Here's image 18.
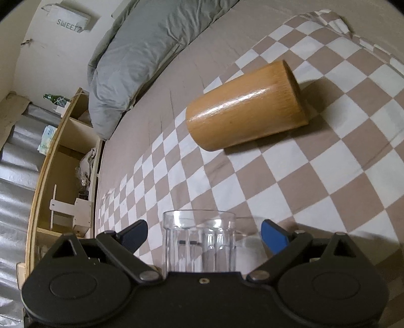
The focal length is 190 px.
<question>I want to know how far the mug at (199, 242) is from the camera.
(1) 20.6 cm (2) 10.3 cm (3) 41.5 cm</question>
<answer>(2) 10.3 cm</answer>
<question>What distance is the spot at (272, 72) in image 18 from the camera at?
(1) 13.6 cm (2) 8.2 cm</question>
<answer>(1) 13.6 cm</answer>
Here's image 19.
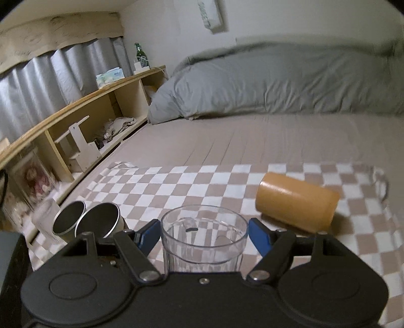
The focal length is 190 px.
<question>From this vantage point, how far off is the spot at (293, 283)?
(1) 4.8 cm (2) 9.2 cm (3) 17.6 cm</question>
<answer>(1) 4.8 cm</answer>
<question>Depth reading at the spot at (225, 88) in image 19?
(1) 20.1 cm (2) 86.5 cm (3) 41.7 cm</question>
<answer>(2) 86.5 cm</answer>
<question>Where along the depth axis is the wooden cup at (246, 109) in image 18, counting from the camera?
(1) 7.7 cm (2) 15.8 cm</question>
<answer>(2) 15.8 cm</answer>
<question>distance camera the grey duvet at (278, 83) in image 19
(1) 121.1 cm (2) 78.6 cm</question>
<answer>(2) 78.6 cm</answer>
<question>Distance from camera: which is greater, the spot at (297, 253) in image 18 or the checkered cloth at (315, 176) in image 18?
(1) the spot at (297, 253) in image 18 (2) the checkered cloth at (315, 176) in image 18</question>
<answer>(2) the checkered cloth at (315, 176) in image 18</answer>
